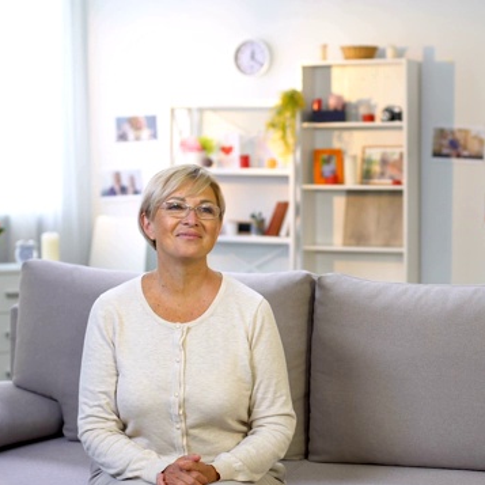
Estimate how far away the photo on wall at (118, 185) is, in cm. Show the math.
Opposite edges: (100, 189), (142, 188)
Real size ≈ 25.5 cm
Apparent size = sqrt((142 - 100)^2 + (189 - 188)^2) = 42 px
Focal length ≈ 1170 px
Distance = focal length * real size / apparent size = 1170 * 25.5 / 42 = 710.4 cm
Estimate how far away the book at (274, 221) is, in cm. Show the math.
Opposite edges: (285, 201), (270, 236)
Real size ≈ 22.0 cm
Apparent size = sqrt((285 - 270)^2 + (236 - 201)^2) = 38 px
Distance = focal length * real size / apparent size = 1170 * 22.0 / 38 = 677.4 cm
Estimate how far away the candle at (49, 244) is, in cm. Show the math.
Opposite edges: (50, 231), (49, 260)
Real size ≈ 15.1 cm
Apparent size = sqrt((50 - 49)^2 + (260 - 231)^2) = 29 px
Distance = focal length * real size / apparent size = 1170 * 15.1 / 29 = 609.2 cm
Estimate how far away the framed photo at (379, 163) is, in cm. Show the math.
Opposite edges: (360, 165), (403, 165)
Real size ≈ 24.0 cm
Apparent size = 403 - 360 = 43 px
Distance = focal length * real size / apparent size = 1170 * 24.0 / 43 = 653.0 cm
